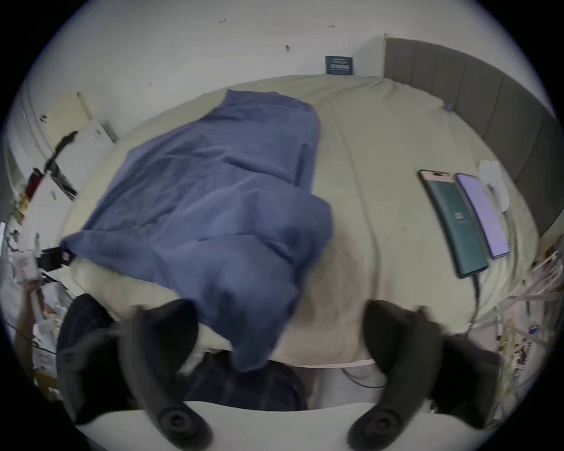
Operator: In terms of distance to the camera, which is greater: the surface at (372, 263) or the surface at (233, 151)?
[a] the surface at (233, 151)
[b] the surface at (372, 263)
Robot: a
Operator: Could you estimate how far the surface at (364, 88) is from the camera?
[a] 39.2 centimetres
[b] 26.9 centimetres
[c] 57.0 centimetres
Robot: a
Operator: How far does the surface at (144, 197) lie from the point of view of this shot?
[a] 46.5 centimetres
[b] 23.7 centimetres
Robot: b
